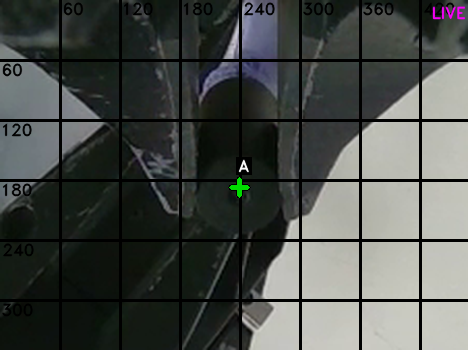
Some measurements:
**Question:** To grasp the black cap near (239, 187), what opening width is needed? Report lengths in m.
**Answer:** Roughly 0.013m.

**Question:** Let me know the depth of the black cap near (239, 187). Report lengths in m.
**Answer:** Roughly 0.132m.

